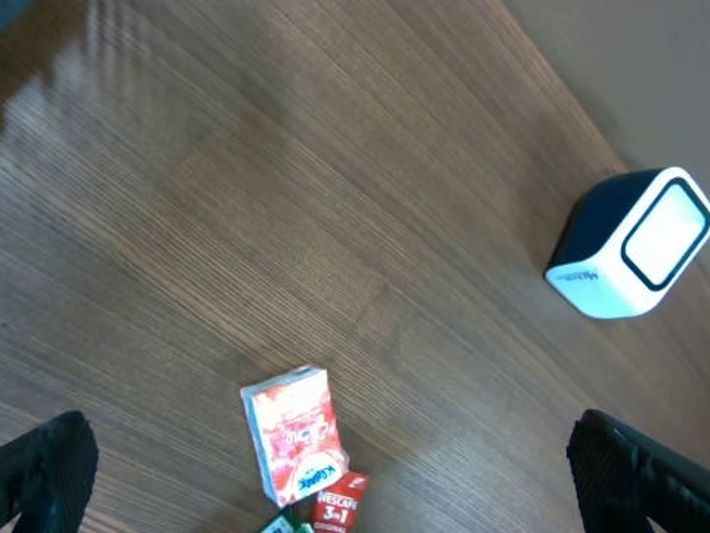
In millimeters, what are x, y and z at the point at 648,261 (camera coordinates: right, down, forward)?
(248, -4, 414)

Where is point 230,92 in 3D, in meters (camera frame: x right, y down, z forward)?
(-0.082, -0.114, 0.312)

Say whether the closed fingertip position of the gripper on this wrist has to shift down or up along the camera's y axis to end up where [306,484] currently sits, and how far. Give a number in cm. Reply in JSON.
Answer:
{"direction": "down", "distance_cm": 10.1}

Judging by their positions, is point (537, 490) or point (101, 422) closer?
point (101, 422)

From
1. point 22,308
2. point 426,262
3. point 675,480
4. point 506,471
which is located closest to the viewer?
point 675,480

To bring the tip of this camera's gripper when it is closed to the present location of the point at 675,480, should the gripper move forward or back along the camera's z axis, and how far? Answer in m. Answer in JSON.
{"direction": "back", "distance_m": 0.026}

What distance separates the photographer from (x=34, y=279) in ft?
0.831

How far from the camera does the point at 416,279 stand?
0.379m

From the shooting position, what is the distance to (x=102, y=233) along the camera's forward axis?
0.888ft

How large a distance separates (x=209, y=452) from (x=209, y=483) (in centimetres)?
1.9

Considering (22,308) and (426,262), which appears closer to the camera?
(22,308)

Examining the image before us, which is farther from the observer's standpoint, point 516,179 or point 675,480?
point 516,179

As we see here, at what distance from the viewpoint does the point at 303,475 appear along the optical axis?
293 millimetres

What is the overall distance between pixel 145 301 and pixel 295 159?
13.6 centimetres

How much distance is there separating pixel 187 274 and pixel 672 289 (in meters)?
0.528

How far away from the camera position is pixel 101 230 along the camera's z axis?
0.270 m

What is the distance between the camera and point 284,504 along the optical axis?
0.947 ft

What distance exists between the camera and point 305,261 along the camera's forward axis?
333 millimetres

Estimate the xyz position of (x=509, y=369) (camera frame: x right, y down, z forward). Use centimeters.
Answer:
(13.4, 9.0, 42.3)

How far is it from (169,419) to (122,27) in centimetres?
23.7

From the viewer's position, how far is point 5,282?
0.809 feet

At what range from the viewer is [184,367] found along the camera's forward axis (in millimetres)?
290

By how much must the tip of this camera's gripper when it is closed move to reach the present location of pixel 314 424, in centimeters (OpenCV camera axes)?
(-2.1, 6.4, 20.4)

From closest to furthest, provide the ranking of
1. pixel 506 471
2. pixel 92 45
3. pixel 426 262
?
pixel 92 45 < pixel 426 262 < pixel 506 471

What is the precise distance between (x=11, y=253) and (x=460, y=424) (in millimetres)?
336

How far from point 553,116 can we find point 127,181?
388 millimetres

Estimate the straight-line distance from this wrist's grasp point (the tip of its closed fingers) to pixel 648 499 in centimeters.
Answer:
5.4
